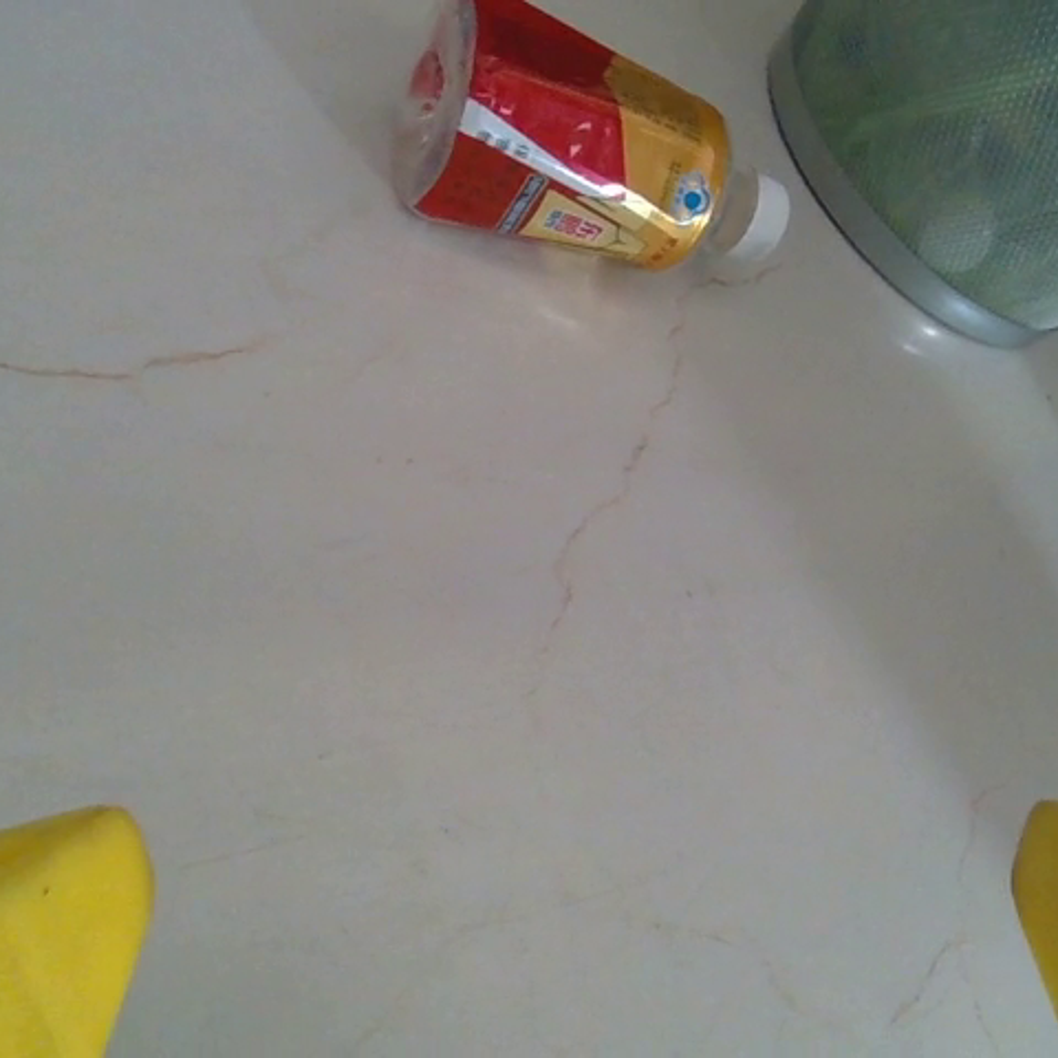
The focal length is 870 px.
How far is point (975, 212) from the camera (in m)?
0.366
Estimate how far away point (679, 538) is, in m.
0.272
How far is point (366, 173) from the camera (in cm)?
26.9
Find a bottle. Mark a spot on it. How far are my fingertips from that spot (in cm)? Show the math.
Where the fingertips would meet: pixel (580, 850), depth ≈ 9.4 cm
Bottle: pixel (536, 133), depth ≈ 24.0 cm
Ahead = object depth − fingertip depth = 24.0 − 9.4 = 14.6 cm
Right of the fingertips ≈ -1.0 cm
Down from the fingertips ≈ -14.5 cm
Straight-line distance = √(ahead² + right² + down²) = √(14.6² + (-1.0)² + (-14.5)²) = 20.6 cm
